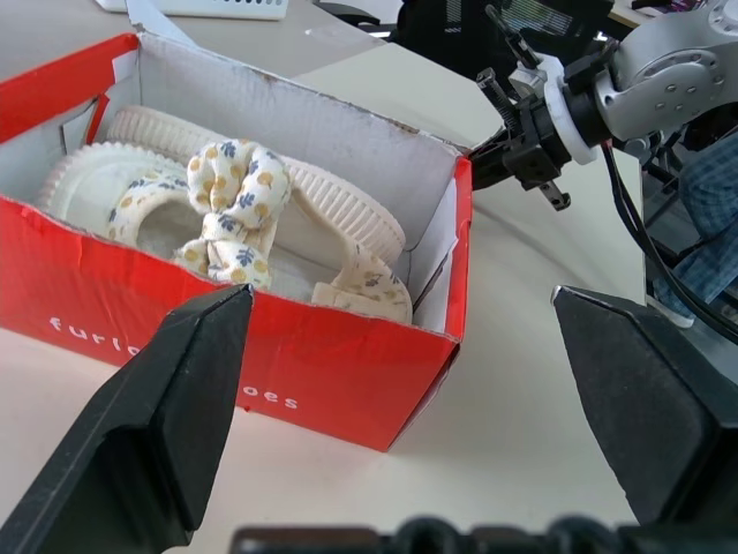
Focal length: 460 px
The nearer to the camera, of the surface at (270, 304) and the surface at (271, 470), is the surface at (270, 304).
The camera is separated from the surface at (173, 158) by 23.6 cm.
From the camera's viewpoint, the farther of the surface at (435, 506) and the surface at (277, 114) is the surface at (277, 114).
The surface at (103, 53) sits 21.9 cm from the camera.
The surface at (269, 75) has a depth from the camera of 24.6 cm.
